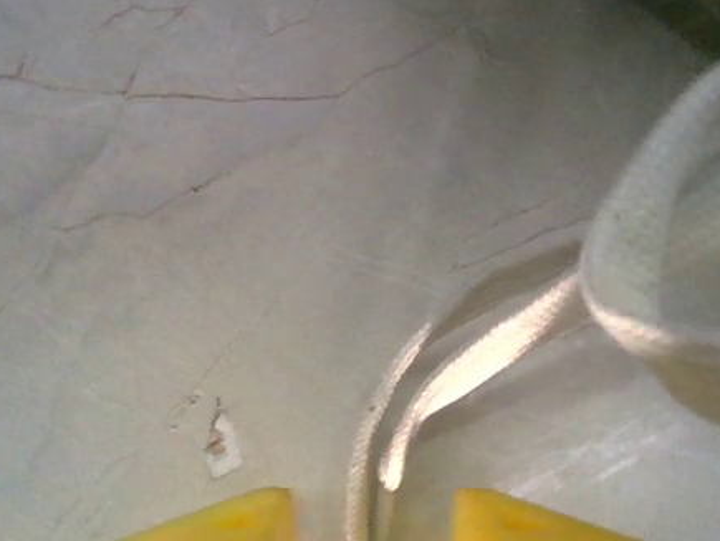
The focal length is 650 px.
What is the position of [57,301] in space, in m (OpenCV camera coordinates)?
(-0.043, 0.004, 0.093)

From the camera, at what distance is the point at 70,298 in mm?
93

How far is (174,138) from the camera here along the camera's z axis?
94 millimetres

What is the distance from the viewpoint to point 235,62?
9.5cm

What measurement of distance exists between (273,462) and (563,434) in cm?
4.6

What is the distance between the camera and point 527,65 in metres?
0.101

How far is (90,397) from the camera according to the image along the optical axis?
0.093 m

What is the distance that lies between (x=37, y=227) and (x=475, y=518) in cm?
7.1

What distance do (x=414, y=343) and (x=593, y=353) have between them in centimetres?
2.9

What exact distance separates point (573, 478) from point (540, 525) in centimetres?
3.0

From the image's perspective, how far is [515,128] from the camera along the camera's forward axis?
10.1 centimetres

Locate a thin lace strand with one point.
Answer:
[366, 439]

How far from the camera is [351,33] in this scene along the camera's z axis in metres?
0.097

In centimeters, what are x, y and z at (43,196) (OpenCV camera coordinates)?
(-4.5, -1.1, 9.2)

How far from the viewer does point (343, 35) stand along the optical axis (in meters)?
0.097
